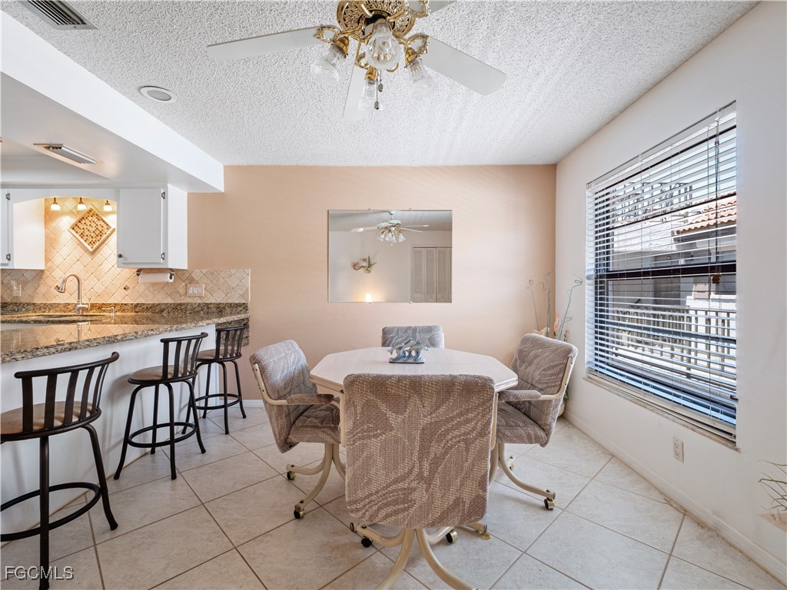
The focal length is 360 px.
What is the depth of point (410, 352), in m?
2.15
